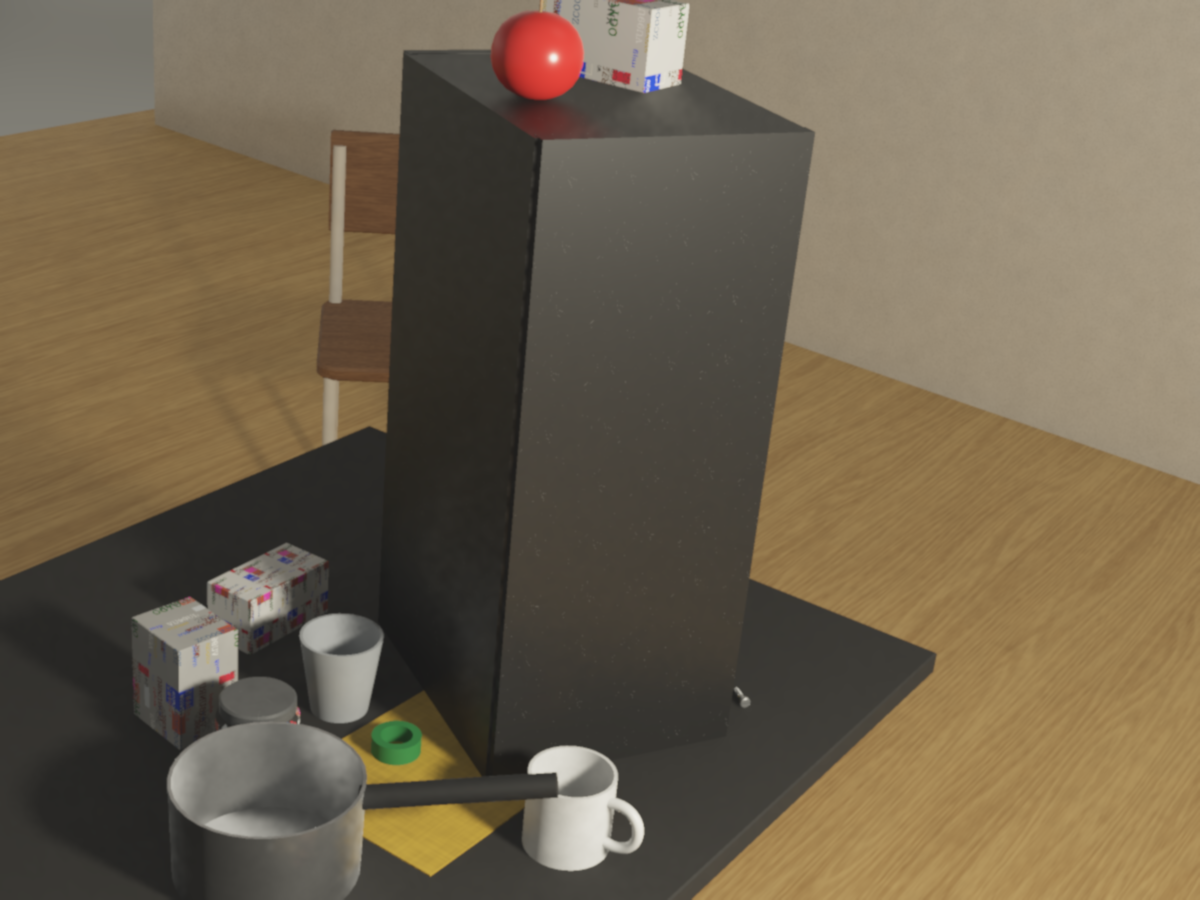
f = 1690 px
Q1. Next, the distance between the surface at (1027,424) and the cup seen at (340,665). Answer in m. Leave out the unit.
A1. 3.42

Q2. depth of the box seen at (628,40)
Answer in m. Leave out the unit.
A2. 1.56

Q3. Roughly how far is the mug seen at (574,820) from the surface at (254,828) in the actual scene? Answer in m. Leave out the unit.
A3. 0.29

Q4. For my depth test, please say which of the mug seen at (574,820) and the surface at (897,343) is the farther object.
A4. surface at (897,343)

